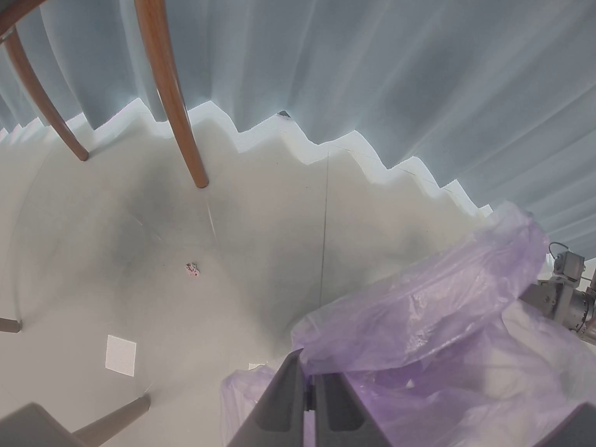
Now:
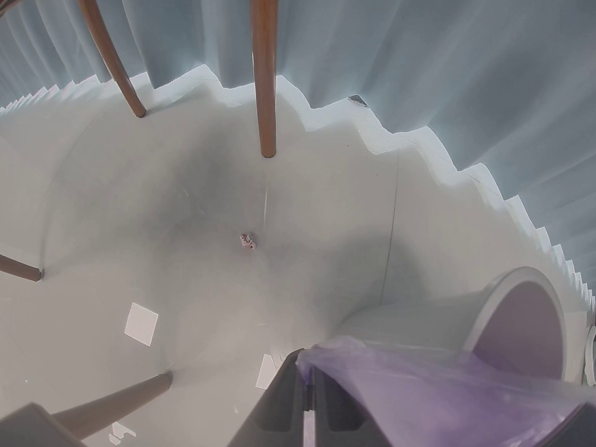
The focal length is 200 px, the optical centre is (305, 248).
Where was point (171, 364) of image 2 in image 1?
[147, 387]
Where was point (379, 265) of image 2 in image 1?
[315, 271]
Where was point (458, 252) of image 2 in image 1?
[395, 245]
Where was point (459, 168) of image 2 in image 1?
[389, 166]
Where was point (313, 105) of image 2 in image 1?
[240, 129]
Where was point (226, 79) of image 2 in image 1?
[156, 111]
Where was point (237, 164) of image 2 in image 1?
[175, 197]
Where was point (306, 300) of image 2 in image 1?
[251, 313]
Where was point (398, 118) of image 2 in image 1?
[321, 128]
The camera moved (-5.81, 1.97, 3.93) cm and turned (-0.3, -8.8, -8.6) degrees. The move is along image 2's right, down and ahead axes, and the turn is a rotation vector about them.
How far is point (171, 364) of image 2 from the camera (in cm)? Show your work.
Same point in image 1: (147, 387)
Lens distortion: too large to triangulate
Estimated depth: about 24.1 cm
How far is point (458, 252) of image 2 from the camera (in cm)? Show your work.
Same point in image 1: (395, 245)
Lens distortion: too large to triangulate
Estimated depth: about 37.5 cm
